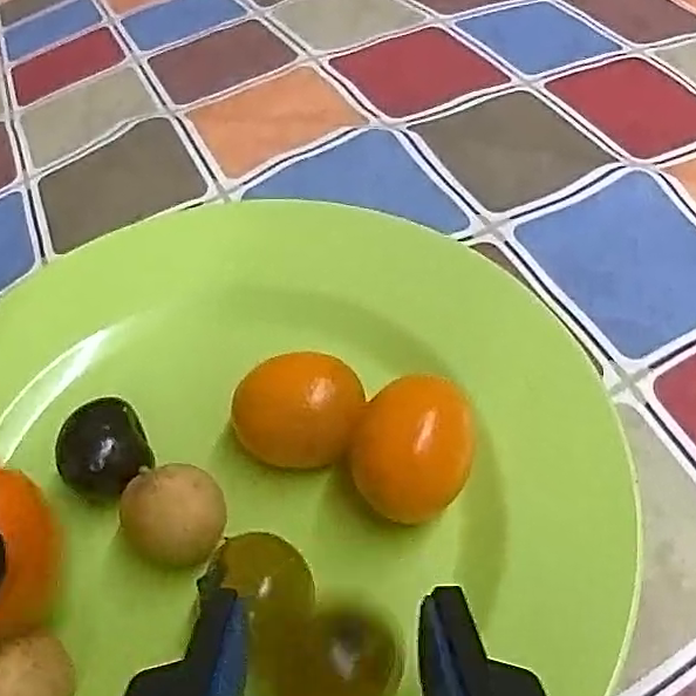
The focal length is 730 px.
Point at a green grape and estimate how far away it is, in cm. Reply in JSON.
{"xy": [338, 664], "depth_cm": 13.9}
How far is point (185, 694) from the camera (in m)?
0.089
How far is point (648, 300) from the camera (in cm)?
22.1
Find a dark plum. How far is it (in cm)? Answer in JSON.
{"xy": [103, 442], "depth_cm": 18.4}
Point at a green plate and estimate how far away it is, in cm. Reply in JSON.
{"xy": [534, 428], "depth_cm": 18.1}
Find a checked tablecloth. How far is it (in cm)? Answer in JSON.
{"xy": [675, 76], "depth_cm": 29.5}
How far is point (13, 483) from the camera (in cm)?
15.5
